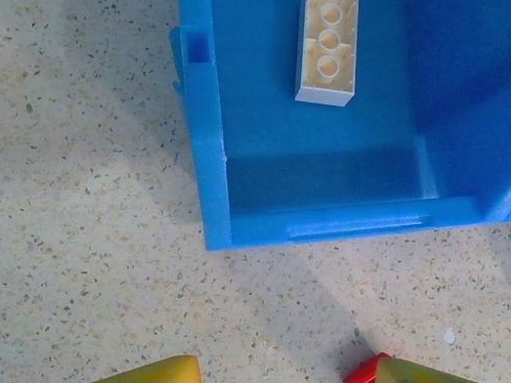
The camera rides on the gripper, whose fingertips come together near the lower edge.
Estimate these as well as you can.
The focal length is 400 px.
(1) Is the white lego seen at (x=330, y=8) left or right of the gripper, and by how much? In m, please.
Solution: Right 0.023 m
(2) How much do I need to move up or down, in my own frame, to center the gripper on the white lego seen at (x=330, y=8)? In m, please.
Solution: Up 0.084 m
(3) how far is the white lego seen at (x=330, y=8) in front of gripper along the direction its pointing
In m, please.
Solution: 0.197 m
